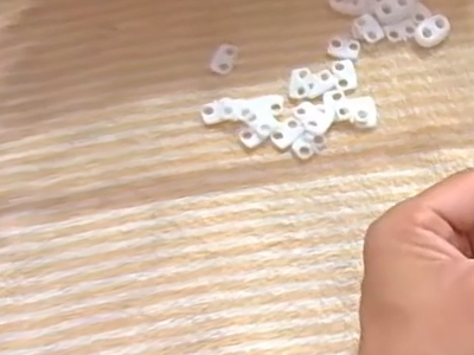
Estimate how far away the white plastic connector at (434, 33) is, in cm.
37.4
